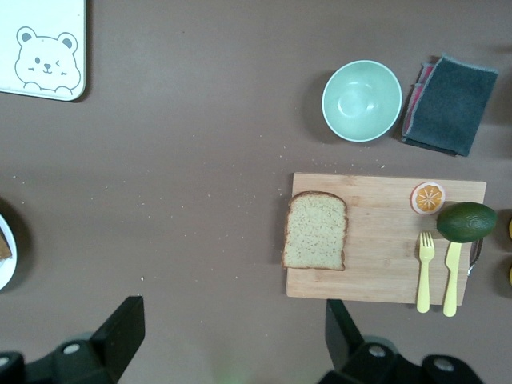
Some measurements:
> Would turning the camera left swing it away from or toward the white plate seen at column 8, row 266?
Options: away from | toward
toward
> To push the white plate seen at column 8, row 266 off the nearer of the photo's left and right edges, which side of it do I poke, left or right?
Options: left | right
right
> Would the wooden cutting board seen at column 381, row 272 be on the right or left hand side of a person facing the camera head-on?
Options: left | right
left
